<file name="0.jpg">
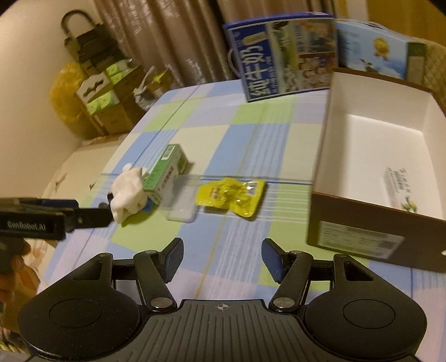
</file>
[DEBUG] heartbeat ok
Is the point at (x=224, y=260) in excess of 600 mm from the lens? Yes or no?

no

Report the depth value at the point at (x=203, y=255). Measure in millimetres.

approximately 301 mm

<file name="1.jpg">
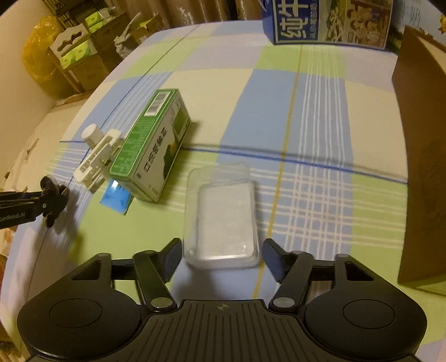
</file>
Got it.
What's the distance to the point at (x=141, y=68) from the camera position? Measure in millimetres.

approximately 370 mm

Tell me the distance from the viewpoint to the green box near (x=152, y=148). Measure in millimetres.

approximately 185 mm

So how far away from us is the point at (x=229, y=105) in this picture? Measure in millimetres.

approximately 256 mm

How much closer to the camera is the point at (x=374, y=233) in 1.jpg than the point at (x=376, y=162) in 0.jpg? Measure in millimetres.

153 mm

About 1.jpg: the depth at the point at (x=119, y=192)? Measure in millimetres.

approximately 223 mm

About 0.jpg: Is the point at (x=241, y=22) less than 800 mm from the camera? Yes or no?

yes

